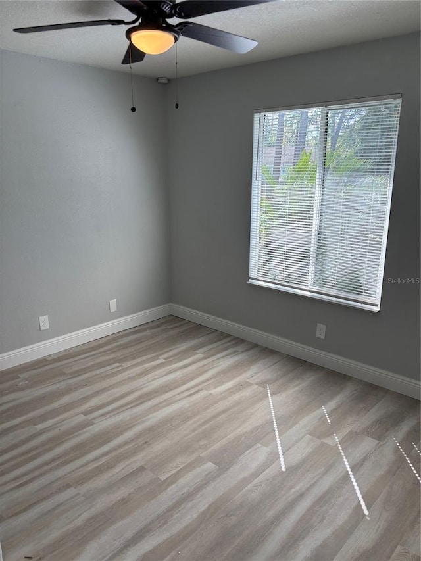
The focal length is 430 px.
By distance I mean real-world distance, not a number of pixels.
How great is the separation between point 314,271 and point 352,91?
4.40 ft

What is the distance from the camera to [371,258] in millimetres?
3107

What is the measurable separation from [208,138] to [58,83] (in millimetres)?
1363

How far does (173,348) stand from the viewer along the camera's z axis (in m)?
3.92

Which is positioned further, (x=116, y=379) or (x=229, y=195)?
(x=229, y=195)

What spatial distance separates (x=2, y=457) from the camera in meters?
2.42

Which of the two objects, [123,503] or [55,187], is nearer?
[123,503]

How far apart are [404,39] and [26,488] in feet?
11.2

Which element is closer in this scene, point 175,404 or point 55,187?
point 175,404

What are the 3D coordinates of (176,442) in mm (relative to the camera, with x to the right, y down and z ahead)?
(-203, 972, 2574)

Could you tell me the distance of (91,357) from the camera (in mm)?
3725

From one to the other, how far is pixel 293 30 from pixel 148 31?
1.30m

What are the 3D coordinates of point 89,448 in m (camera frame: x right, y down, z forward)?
(-0.71, 0.98, 2.51)

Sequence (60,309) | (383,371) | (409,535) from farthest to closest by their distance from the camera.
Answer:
1. (60,309)
2. (383,371)
3. (409,535)

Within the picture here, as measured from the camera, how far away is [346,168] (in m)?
3.14

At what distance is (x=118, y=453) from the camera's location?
247 cm

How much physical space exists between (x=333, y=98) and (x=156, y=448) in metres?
2.67

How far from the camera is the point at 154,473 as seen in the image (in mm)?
2314

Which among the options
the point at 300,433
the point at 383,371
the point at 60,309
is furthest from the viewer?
the point at 60,309

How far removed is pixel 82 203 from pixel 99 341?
1290 millimetres

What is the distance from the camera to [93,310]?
406cm

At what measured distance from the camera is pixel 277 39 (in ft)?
9.32

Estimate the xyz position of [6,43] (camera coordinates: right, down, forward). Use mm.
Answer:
(-1402, -1631, 2963)
